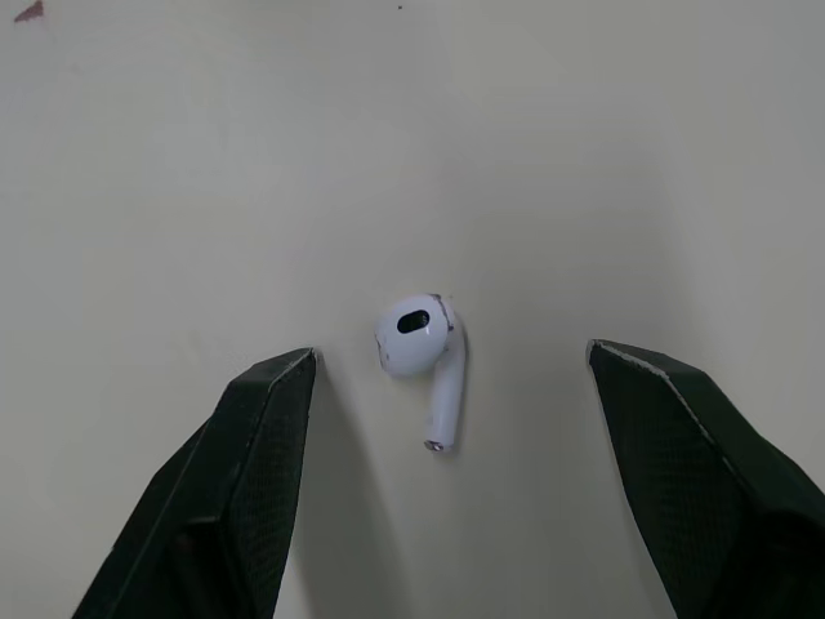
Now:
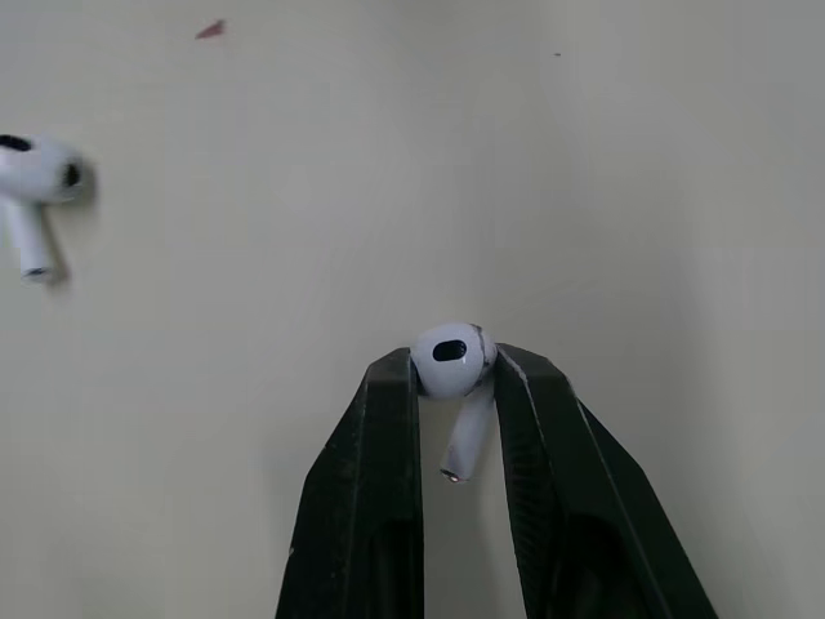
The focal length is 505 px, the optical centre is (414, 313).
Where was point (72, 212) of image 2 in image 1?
out of view
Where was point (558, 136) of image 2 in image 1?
[391, 83]
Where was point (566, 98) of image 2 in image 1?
[396, 42]
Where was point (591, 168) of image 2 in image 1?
[429, 114]
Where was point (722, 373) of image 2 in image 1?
[589, 318]
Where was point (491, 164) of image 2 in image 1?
[322, 120]
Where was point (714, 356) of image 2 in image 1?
[579, 301]
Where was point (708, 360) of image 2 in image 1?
[573, 306]
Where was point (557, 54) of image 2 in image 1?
out of view
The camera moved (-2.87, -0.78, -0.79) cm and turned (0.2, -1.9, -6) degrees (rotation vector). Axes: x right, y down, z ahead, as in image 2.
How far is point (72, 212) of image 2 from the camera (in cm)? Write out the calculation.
Match in image 1: out of view, so can't triangulate
Depth by eye: about 11.9 cm
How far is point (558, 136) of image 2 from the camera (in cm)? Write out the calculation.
Match in image 1: (391, 83)
Lens distortion: small
With the camera's turn undone = (391, 83) rotated by (-0.2, 1.9, 6) degrees = (432, 85)
Disparity in x = 432 - 558 = -126 px
Pixels from centre = 432 - 414 = 18 px
Depth = (focal length * move right - pixels from centre * move ahead) / disparity = (505 * (-2.87) - 18 * (-0.79)) / (-126) = (-1449.35 - (-14.22)) / (-126) = -1435.13 / (-126) = 11.4 cm
